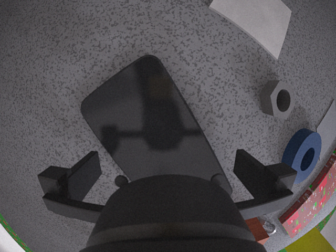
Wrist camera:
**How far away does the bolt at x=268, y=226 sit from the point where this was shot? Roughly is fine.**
151 millimeters

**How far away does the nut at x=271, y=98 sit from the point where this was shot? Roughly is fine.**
99 millimeters

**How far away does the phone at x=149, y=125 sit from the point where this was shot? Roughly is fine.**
109 millimeters

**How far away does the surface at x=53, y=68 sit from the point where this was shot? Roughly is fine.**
100 millimeters

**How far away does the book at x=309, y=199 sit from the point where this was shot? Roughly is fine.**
148 millimeters

